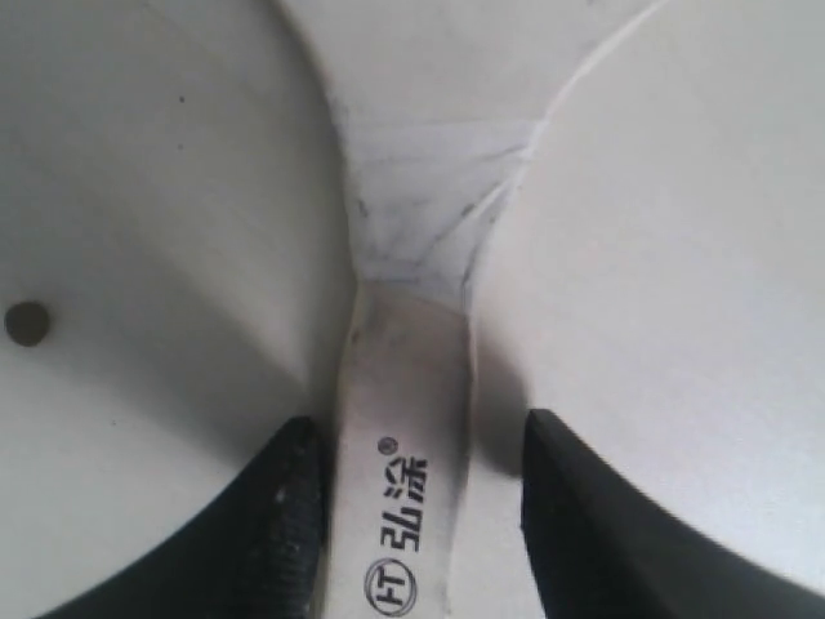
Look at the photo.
<question>Rotate the picture so its left edge becomes the top. Is the stray bean near column 27, row 324 now above or below the printed handle near column 406, row 439?</question>
<answer>Above</answer>
<question>If the arm picks up objects in order from the right of the image to the left, which does it grab first, the printed handle near column 406, row 439 or the stray bean near column 27, row 324?</question>
<answer>The printed handle</answer>
<question>If the screen darkens row by row starting at the bottom, which of the printed handle near column 406, row 439 or the stray bean near column 27, row 324 goes dark first?</question>
<answer>The printed handle</answer>
